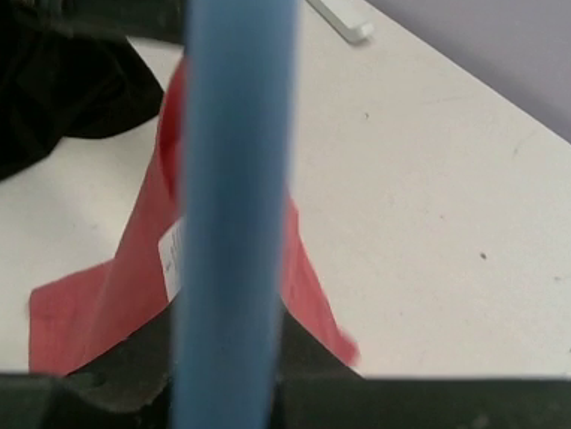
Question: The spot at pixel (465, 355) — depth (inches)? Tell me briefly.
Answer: Close to 20.4 in.

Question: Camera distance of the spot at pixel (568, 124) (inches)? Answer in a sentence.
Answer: Its depth is about 27.7 in.

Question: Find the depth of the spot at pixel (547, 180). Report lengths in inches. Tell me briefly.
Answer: 25.9 in from the camera.

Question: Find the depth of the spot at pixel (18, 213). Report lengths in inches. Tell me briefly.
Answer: Depth: 21.2 in.

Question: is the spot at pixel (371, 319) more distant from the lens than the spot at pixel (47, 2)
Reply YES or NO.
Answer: YES.

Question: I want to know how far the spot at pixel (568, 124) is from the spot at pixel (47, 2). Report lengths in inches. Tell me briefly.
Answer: Roughly 24.7 in in a straight line.

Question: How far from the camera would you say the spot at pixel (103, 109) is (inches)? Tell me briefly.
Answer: Somewhere near 23.4 in.

